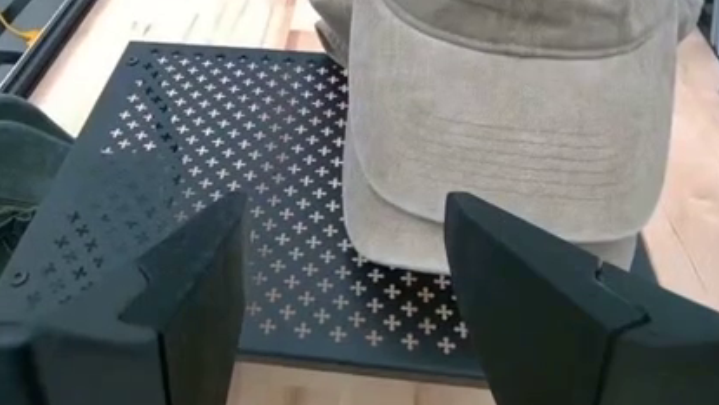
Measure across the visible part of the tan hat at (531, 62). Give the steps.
Actual span ≈ 17.7 cm
Edges: (335, 40), (673, 78)
Span in pixels = sqrt((673 - 335)^2 + (78 - 40)^2) = 340 px
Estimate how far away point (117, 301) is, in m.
0.065
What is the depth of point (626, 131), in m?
0.229
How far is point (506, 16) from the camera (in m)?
0.227
